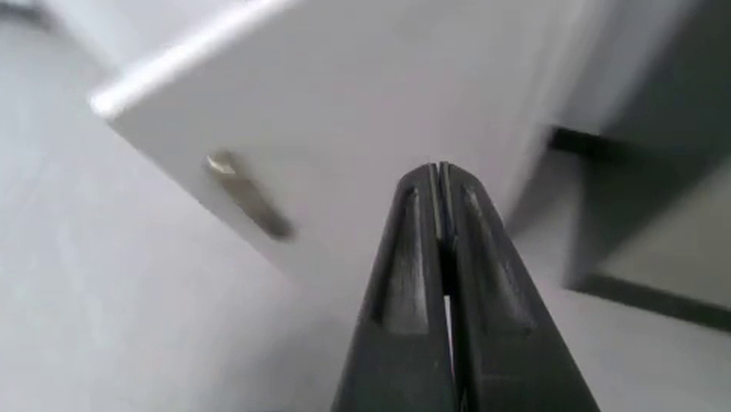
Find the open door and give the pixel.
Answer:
(374,73)

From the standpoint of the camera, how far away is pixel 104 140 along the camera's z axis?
40.91 inches

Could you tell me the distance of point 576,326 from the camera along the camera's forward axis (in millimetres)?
821

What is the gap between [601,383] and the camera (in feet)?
2.522

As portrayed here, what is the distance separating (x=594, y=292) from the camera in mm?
834

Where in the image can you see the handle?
(248, 196)
